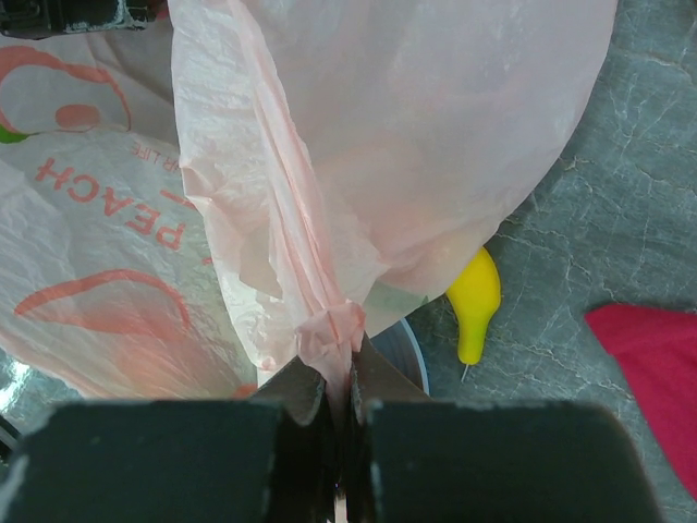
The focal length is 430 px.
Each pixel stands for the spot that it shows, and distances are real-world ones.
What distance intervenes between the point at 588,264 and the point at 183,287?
237 mm

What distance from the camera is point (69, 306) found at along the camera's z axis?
0.217 meters

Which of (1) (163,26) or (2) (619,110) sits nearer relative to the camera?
(2) (619,110)

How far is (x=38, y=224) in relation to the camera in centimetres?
22.8

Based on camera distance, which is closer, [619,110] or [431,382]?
[619,110]

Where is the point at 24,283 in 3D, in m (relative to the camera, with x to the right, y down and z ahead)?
(-0.161, 0.011, 0.211)

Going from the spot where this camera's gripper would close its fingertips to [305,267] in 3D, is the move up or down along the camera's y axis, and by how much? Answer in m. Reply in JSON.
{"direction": "up", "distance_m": 0.019}

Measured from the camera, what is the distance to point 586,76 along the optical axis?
0.784 ft

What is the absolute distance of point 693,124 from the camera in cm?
23.2

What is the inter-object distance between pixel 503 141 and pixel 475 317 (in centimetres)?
10.4

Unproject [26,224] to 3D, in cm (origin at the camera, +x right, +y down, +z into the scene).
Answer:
(-17.1, -2.0, 22.5)

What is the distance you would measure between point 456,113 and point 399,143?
0.038m

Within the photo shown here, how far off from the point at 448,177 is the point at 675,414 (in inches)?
7.63

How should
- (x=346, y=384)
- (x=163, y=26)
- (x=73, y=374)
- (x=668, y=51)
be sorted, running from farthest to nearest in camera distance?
1. (x=163, y=26)
2. (x=668, y=51)
3. (x=73, y=374)
4. (x=346, y=384)

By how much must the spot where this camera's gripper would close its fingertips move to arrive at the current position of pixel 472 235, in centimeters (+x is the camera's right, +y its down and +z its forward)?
(7.3, -3.6, 9.3)

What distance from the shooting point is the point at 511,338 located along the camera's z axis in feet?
0.878

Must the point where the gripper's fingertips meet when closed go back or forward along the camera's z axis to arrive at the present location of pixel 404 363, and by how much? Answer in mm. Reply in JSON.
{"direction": "forward", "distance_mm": 115}

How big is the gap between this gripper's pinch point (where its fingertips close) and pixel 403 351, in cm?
12.2

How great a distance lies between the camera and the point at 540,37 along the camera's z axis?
0.239m

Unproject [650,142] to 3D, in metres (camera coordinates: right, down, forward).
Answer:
(0.171, -0.068, 0.237)

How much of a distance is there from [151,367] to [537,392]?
22.9 centimetres

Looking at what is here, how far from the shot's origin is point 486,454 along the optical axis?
3.1 centimetres

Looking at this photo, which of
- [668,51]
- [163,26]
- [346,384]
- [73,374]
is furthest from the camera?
[163,26]

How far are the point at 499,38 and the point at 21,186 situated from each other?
0.918 ft

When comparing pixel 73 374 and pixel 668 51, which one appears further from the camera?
pixel 668 51

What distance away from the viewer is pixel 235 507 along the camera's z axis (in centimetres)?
3.0

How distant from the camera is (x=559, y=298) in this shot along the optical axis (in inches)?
10.17
